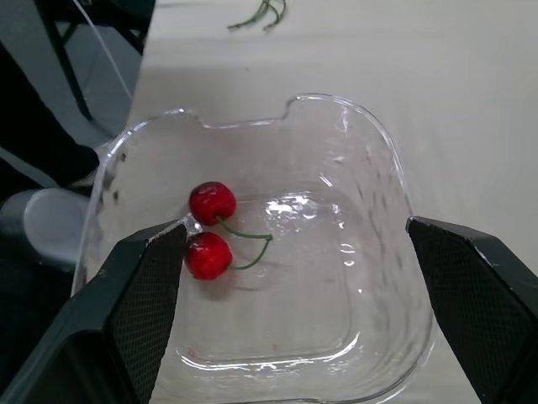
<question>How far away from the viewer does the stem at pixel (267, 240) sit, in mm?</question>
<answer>222</answer>
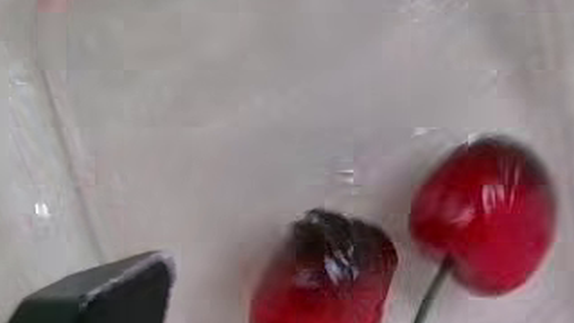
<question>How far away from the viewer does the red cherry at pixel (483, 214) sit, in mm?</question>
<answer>137</answer>
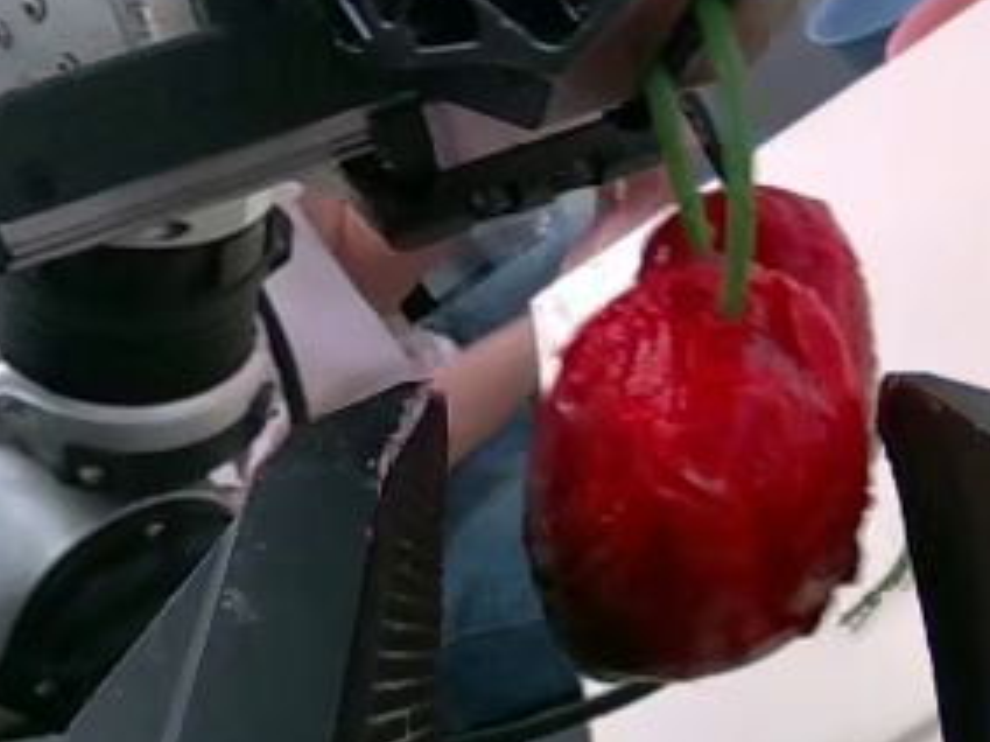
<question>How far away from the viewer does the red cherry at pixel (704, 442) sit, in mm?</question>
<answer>88</answer>
